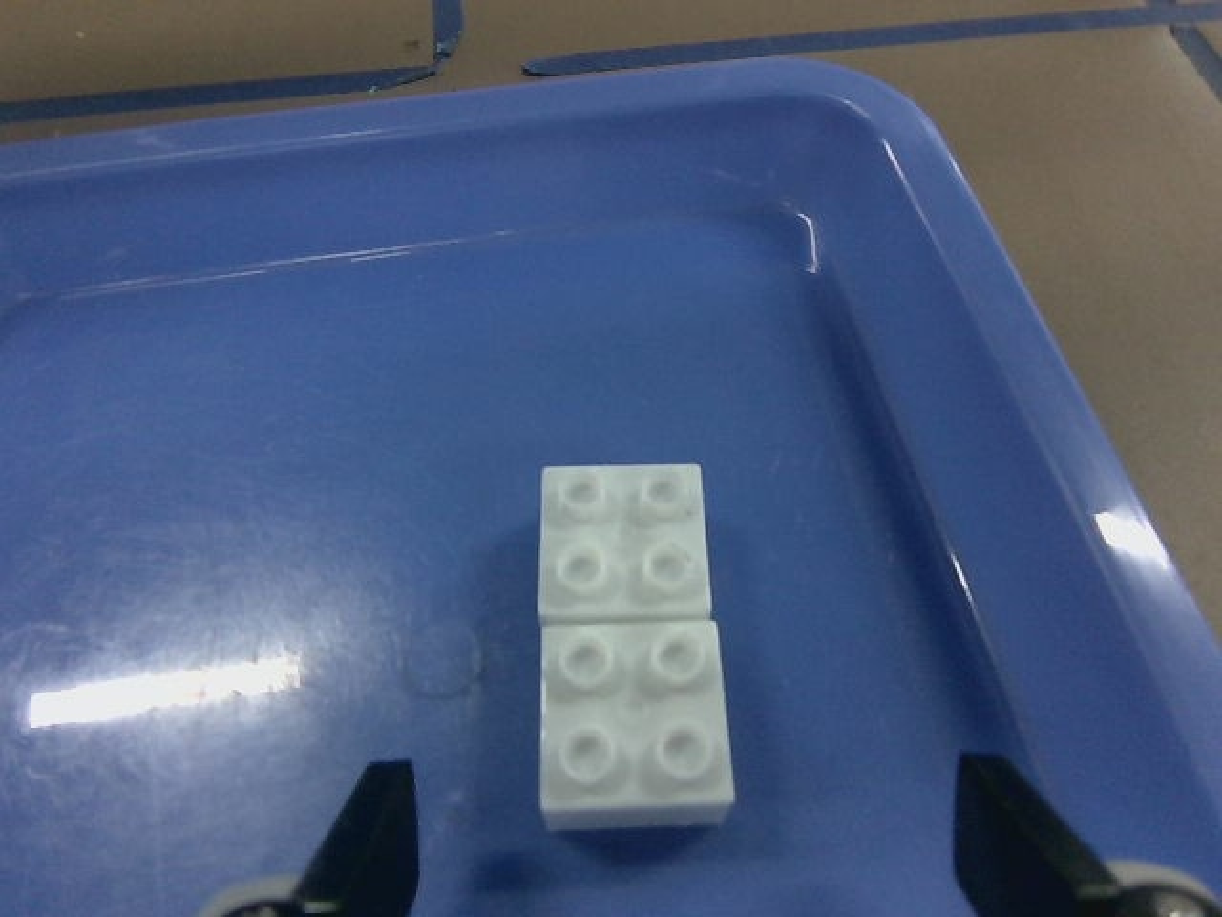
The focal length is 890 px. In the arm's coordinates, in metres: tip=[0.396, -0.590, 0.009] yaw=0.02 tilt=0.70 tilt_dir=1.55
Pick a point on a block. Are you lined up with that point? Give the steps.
Block: pixel (634, 736)
Where the gripper would land if lowered straight down: (680, 778)
Error right in the picture ≈ -0.009 m
Error up in the picture ≈ 0.003 m
Picture right, in the arm's axes = (cos(yaw), sin(yaw)) = (cos(0.02), sin(0.02)) = (1.000, 0.020)
Picture up, in the arm's axes = (-sin(yaw), cos(yaw)) = (-0.020, 1.000)
Move = error right · picture right + error up · picture up = -0.009 · (1.000, 0.020) + 0.003 · (-0.020, 1.000) = (-0.009, 0.003) m
New position = tip + move = (0.396, -0.590) + (-0.009, 0.003) = (0.387, -0.587) m
Distance to move = √((-0.009)² + 0.003²) = 0.009 m
Lined up (within 0.02 m)? 0.009 < 0.02, so yes
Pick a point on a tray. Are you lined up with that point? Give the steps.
Tray: pixel (308, 342)
Where the gripper would land if lowered straight down: (680, 778)
Error right in the picture ≈ -0.086 m
Error up in the picture ≈ 0.108 m
Picture right, in the arm's axes = (cos(yaw), sin(yaw)) = (cos(0.02), sin(0.02)) = (1.000, 0.020)
Picture up, in the arm's axes = (-sin(yaw), cos(yaw)) = (-0.020, 1.000)
Move = error right · picture right + error up · picture up = -0.086 · (1.000, 0.020) + 0.108 · (-0.020, 1.000) = (-0.088, 0.106) m
New position = tip + move = (0.396, -0.590) + (-0.088, 0.106) = (0.308, -0.484) m
Distance to move = √((-0.088)² + 0.106²) = 0.138 m
Lined up (within 0.02 m)? 0.138 ≥ 0.02, so no
